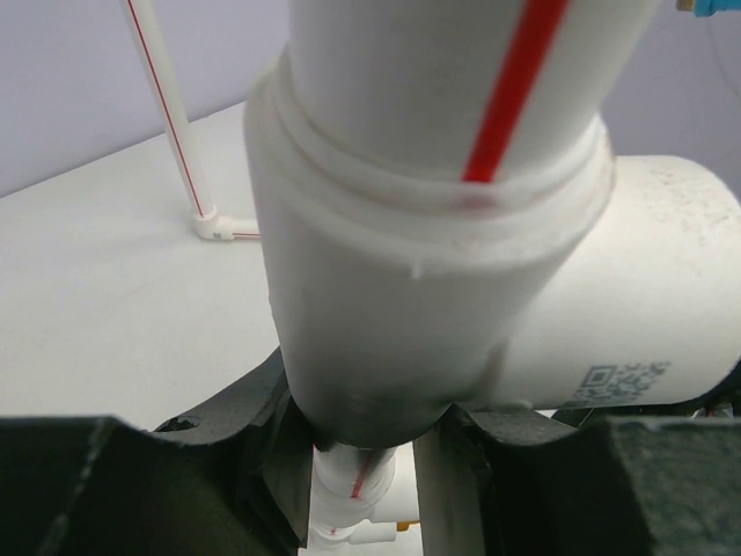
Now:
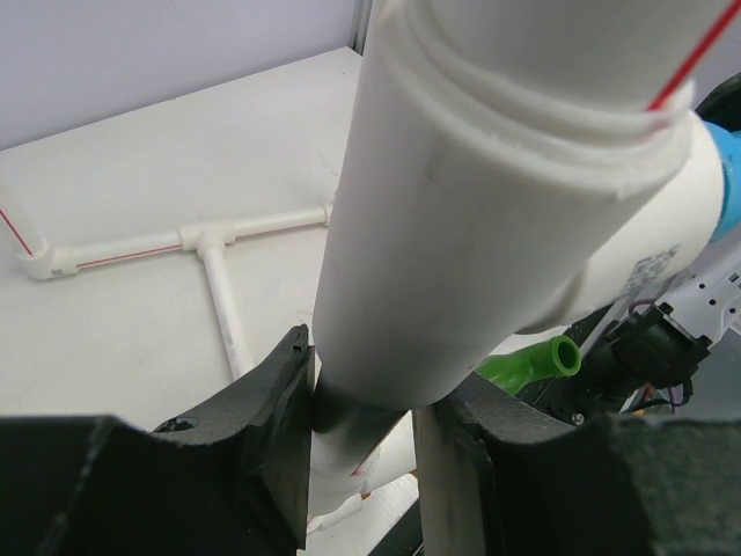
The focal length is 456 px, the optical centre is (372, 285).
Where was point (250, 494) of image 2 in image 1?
on the gripper
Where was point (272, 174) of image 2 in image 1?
hidden
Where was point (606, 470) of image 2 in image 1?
on the gripper
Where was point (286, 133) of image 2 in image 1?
hidden
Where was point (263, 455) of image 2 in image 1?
on the gripper
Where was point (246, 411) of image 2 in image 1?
on the gripper
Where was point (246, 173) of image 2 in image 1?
hidden
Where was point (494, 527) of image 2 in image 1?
on the gripper
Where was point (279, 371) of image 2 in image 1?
on the gripper
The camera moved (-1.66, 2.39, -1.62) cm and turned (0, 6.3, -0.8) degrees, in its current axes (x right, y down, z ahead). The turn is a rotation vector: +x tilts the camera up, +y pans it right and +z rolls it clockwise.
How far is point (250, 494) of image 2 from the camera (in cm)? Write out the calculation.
Match in image 1: it moves with the camera, so can't triangulate
Depth ≈ 6.3 cm
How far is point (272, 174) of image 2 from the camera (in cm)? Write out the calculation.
Match in image 1: hidden, so can't triangulate
Depth ≈ 67.9 cm
